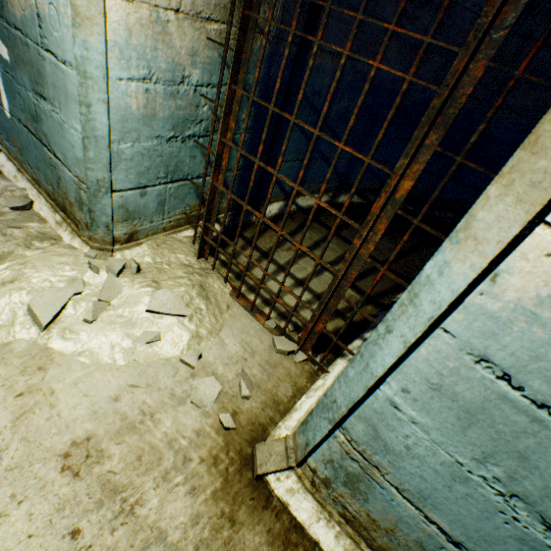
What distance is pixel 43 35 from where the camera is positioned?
1.56m

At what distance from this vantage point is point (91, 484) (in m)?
1.39

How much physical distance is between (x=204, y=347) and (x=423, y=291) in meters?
1.52

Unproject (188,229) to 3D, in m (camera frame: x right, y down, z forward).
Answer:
(-0.75, -0.40, 2.67)

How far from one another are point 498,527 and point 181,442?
1311 millimetres

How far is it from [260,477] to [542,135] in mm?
1732

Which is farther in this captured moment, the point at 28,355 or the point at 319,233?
the point at 319,233

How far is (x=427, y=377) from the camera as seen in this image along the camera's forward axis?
91 cm

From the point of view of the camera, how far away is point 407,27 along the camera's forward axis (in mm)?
3028

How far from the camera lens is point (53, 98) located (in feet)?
5.73

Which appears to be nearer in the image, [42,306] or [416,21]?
[42,306]

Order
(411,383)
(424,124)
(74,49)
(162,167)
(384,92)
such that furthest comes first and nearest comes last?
1. (384,92)
2. (162,167)
3. (74,49)
4. (424,124)
5. (411,383)

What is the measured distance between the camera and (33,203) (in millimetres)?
2451

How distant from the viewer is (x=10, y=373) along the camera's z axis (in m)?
1.60

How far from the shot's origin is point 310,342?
6.93 feet

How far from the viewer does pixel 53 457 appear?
55.6 inches

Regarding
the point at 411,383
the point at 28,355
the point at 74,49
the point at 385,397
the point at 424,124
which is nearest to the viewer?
the point at 411,383

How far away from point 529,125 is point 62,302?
5.35 meters

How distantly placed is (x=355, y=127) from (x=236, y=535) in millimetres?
3739

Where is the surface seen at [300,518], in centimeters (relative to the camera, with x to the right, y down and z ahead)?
(11, 113, 150)

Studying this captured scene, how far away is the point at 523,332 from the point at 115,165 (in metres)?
2.05

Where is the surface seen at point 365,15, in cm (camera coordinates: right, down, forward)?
(77, -224, 265)

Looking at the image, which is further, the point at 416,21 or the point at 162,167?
the point at 416,21
